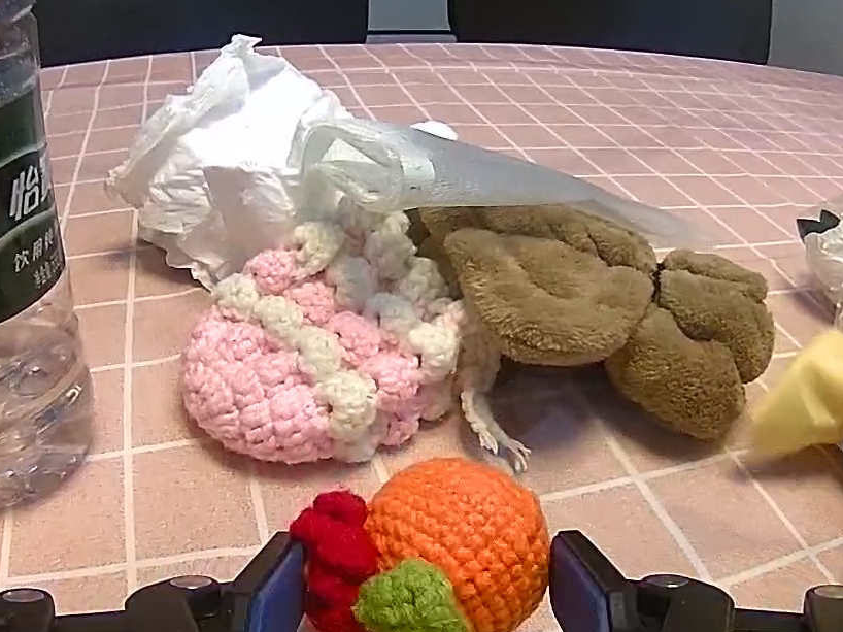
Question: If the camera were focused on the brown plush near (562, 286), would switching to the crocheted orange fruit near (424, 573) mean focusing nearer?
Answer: Yes.

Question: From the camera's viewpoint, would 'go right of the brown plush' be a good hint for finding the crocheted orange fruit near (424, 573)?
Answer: No.

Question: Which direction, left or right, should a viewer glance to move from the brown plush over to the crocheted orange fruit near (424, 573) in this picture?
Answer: Left.

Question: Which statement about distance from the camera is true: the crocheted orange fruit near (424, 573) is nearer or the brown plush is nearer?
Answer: The crocheted orange fruit is nearer.

